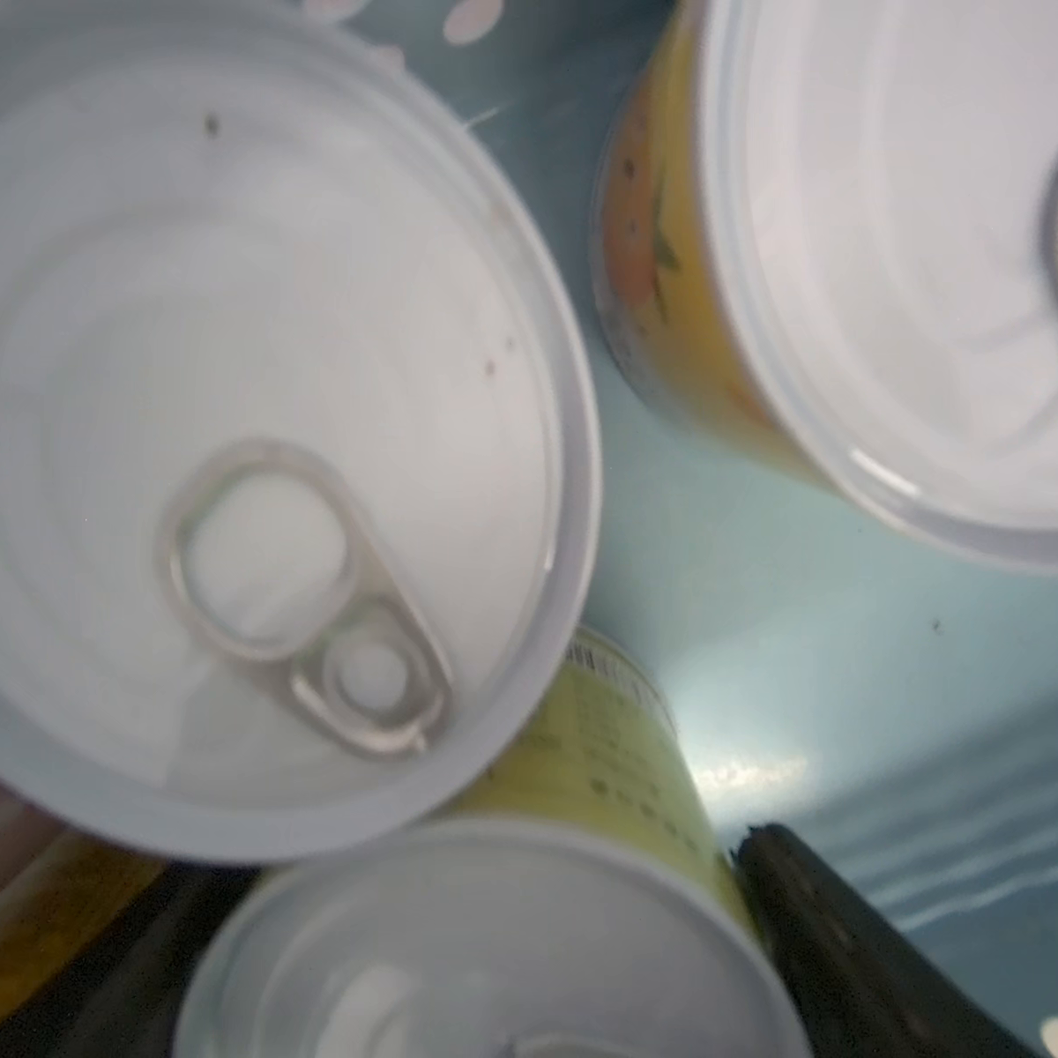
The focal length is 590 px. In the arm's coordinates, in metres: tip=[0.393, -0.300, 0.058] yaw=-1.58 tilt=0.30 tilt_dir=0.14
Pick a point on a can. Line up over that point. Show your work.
Can: at (974, 255)
Going straight down, the gripper lands at: (505, 857)
Gap right in the image ≈ 0.041 m
Gap up in the image ≈ 0.078 m
Image right, in the arm's axes = (cos(yaw), sin(yaw)) = (cos(-1.58), sin(-1.58)) = (-0.009, -1.000)
Image up, in the arm's axes = (-sin(yaw), cos(yaw)) = (1.000, -0.009)
Move = gap right · image right + gap up · image up = 0.041 · (-0.009, -1.000) + 0.078 · (1.000, -0.009) = (0.078, -0.042) m
New position = tip + move = (0.393, -0.300) + (0.078, -0.042) = (0.471, -0.342) m
Length of the move = √(0.078² + (-0.042)²) = 0.089 m
Already lined up (within 0.02 m)? 0.089 ≥ 0.02, so no
